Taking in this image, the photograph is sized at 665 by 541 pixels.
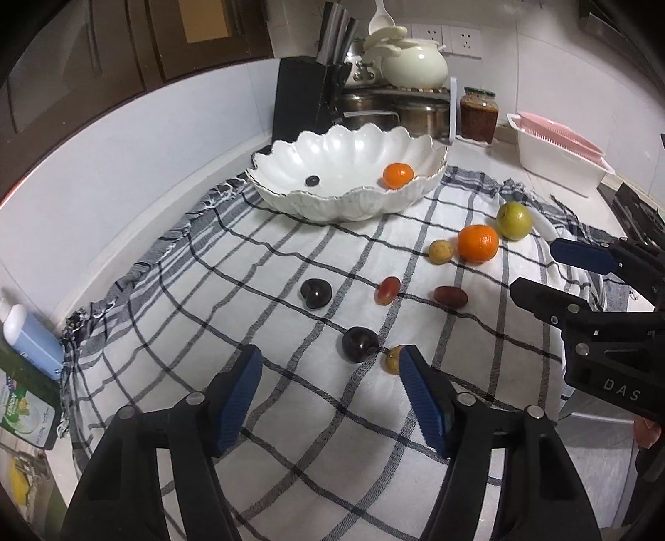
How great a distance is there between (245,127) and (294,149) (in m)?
0.181

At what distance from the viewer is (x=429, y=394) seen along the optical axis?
0.077 m

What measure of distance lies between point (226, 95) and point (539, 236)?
0.601m

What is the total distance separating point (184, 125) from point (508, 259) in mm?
540

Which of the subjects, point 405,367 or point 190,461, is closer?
point 190,461

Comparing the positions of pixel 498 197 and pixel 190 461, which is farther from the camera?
pixel 498 197

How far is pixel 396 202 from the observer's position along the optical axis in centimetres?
26.2

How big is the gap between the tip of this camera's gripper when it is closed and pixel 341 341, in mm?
78

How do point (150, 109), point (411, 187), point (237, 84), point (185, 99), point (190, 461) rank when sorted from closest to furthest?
point (190, 461) < point (411, 187) < point (150, 109) < point (185, 99) < point (237, 84)

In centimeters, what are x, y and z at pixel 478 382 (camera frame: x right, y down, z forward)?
(11.5, 7.7, 16.3)

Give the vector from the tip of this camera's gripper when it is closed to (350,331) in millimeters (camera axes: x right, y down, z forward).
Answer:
(16, 2, 61)

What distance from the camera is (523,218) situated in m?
0.228

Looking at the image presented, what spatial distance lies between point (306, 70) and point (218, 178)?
10.60 inches

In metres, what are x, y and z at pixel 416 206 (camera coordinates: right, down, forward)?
(0.118, -0.104, 0.323)

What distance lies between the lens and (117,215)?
293 millimetres

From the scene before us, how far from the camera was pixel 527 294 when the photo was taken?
0.370 ft

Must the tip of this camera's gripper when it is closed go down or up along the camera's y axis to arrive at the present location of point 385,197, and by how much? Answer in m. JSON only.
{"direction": "up", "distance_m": 0.122}

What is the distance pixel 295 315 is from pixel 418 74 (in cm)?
54.7

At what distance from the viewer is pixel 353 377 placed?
0.185 metres

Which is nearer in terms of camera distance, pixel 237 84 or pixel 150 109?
pixel 150 109

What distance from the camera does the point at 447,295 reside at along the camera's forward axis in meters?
0.208

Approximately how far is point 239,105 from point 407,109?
380mm

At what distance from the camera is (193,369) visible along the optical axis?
0.203 metres

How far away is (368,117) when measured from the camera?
52.2cm

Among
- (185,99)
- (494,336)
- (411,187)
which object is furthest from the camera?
(185,99)

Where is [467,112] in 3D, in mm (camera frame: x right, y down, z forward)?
(337, -416, 452)

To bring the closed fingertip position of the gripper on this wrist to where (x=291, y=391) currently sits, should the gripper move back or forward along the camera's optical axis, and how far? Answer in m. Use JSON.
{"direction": "forward", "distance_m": 0.052}
